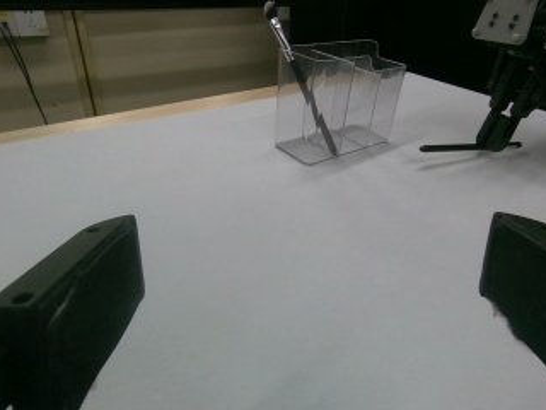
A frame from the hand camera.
For the point at column 0, row 108 versus the point at column 492, row 202, the deeper object is the point at column 0, row 108.
Straight-line distance, the point at column 492, row 202 to the point at column 447, row 308: 154 mm.
Out of the point at column 292, row 86 and the point at column 471, row 344, closest to the camera is the point at column 471, row 344.
Along the viewing axis, the point at column 60, row 103 lies beyond the point at column 442, row 26 by 226 mm.
The real-world distance between the point at column 442, row 26 and the point at column 0, row 108 is approximately 1425 mm.
From where the picture was taken, the point at column 447, row 308 is about 223 mm away.
Between the point at column 60, row 103 and the point at column 471, row 344, the distance is 1489 mm.
